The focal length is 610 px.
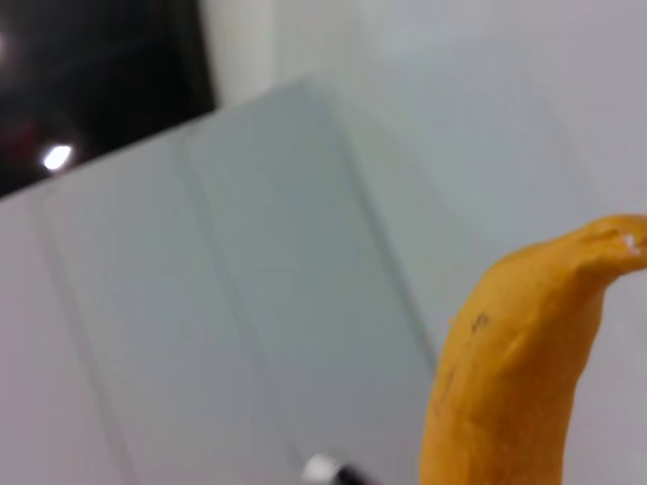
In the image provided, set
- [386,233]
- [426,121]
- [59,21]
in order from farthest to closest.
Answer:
[59,21] → [386,233] → [426,121]

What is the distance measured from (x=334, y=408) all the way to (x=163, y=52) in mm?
4094

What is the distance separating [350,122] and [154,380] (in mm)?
772

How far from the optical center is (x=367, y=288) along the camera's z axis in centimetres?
148.9

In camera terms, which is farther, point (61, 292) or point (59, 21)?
point (59, 21)

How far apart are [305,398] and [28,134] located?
4676mm

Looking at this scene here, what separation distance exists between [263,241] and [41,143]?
448.5 cm

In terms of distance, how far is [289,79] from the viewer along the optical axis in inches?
68.43

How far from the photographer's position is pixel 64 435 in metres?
1.47

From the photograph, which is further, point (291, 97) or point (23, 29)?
point (23, 29)

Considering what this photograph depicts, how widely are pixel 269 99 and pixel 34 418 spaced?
972 millimetres

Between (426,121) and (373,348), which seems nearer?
(426,121)

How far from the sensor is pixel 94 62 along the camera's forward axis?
4.87m

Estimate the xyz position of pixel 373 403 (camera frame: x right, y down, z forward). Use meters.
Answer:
(0.101, 0.375, 1.443)

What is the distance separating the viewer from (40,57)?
4892 mm

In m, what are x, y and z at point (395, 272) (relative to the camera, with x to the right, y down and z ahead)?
(0.155, 0.066, 1.447)

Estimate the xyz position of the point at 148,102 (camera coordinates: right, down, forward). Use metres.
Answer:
(-1.519, -1.186, 5.133)

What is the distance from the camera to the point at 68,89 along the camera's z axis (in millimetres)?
4995

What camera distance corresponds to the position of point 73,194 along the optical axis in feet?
5.16

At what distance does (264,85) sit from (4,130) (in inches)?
155.54

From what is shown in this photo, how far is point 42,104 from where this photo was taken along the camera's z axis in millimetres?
5047

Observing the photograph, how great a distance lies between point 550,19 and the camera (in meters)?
0.57

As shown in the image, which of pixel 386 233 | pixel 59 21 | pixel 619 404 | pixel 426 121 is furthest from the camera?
pixel 59 21
